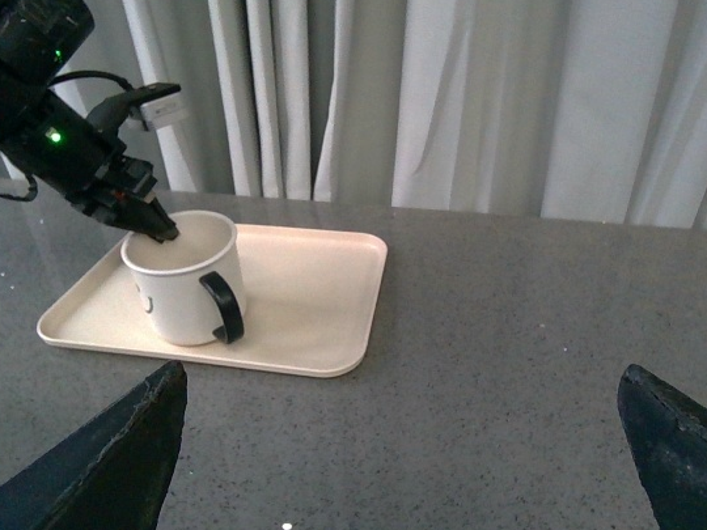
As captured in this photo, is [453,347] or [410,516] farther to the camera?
[453,347]

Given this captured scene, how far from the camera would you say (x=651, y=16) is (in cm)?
48.9

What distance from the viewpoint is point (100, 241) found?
62.6cm

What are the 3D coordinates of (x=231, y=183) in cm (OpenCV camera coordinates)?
(-17.5, -11.6, 74.7)

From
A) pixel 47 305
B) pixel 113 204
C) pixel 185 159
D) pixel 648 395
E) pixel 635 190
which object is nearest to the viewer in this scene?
pixel 648 395

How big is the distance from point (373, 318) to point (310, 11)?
352mm

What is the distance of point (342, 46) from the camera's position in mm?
578

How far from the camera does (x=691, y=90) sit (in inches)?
20.41

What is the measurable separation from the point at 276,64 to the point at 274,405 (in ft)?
1.332

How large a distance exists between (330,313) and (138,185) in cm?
20.5

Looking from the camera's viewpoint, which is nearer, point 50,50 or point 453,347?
point 50,50

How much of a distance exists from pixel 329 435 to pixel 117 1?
0.581 m

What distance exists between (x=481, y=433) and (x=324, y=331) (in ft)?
0.550

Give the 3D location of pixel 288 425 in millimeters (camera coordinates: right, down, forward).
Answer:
(-48, 120, 389)

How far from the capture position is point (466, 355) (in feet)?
1.472

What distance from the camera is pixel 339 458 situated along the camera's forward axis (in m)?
0.364

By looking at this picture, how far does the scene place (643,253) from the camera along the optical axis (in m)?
0.584

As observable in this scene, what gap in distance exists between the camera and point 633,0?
1.601 feet

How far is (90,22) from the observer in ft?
1.134

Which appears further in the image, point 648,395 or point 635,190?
point 635,190

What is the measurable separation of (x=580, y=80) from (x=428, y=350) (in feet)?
1.106

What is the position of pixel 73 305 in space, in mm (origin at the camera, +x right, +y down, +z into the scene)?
(-275, 40, 514)

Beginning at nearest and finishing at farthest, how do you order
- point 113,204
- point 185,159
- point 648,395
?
point 648,395, point 113,204, point 185,159
